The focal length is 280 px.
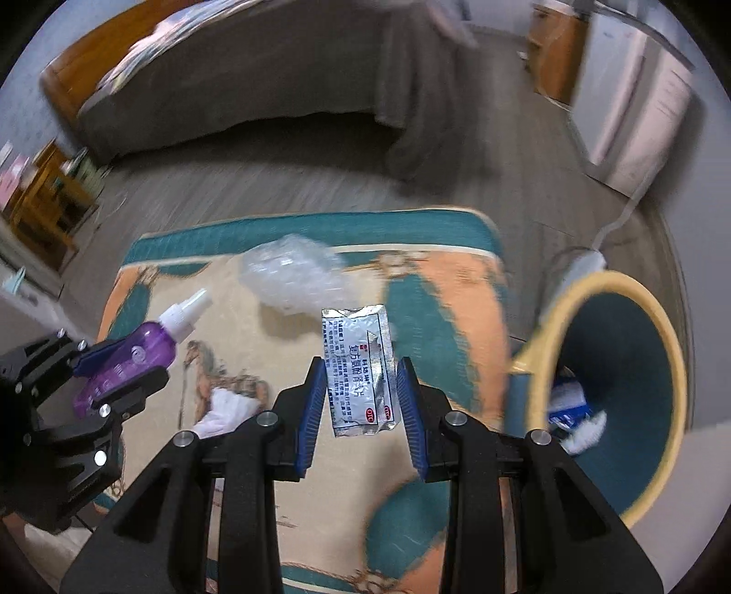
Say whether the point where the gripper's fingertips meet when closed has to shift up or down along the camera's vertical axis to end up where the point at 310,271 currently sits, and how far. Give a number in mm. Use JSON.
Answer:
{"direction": "up", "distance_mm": 60}

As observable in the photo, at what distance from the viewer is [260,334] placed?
25.6cm

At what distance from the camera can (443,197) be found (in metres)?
0.60

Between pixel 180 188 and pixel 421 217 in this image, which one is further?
pixel 180 188

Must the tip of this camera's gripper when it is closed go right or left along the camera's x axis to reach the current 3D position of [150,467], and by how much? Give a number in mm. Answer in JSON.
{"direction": "left", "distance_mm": 58}

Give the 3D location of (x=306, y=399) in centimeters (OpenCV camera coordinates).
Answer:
(-1.8, 3.3, 8.8)

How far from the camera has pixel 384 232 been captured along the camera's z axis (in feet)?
0.89

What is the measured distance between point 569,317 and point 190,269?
39.2 centimetres

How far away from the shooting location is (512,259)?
1.696ft

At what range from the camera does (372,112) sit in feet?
1.77

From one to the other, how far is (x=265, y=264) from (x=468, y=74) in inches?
54.99

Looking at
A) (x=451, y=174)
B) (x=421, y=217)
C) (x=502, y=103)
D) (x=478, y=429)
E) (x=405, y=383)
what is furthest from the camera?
(x=502, y=103)

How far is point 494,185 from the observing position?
1.996ft

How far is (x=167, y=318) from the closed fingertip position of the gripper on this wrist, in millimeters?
122

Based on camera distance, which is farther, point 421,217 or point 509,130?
point 509,130

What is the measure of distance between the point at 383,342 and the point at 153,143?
1345 millimetres

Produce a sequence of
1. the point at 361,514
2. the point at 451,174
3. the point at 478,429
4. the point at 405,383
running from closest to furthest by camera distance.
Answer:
1. the point at 478,429
2. the point at 405,383
3. the point at 361,514
4. the point at 451,174

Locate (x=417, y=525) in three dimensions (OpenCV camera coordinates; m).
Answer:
(0.043, 0.174, 0.162)

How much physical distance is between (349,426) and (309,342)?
0.14 m

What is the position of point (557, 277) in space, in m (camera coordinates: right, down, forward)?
(0.413, -0.047, 0.488)

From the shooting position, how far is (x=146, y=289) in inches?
11.58

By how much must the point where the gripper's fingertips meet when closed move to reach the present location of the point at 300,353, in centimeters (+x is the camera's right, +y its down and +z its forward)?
(-5.6, 1.1, 11.4)

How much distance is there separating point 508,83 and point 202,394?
157.0 cm

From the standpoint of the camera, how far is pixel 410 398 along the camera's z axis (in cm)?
9.0

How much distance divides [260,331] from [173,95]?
3.130ft

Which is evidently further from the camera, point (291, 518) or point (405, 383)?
point (291, 518)

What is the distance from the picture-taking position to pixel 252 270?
0.753 ft
